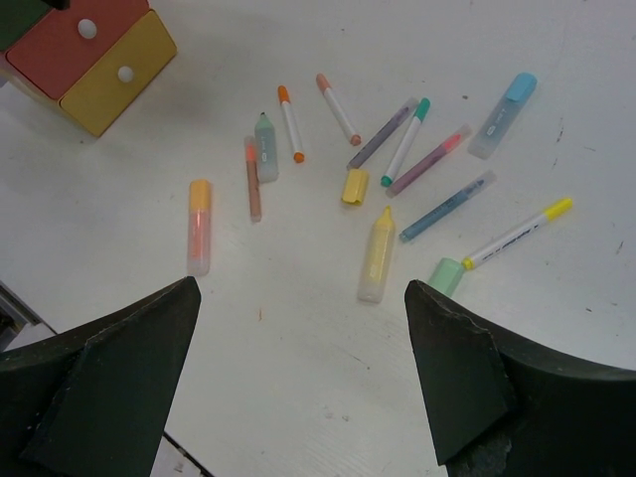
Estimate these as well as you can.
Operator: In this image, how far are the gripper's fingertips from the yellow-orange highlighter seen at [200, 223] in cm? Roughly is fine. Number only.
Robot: 33
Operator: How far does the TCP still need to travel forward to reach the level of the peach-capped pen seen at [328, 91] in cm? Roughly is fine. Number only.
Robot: 38
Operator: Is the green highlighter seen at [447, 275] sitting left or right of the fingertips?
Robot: right
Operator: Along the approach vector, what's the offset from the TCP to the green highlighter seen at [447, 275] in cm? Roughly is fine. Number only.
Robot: 13
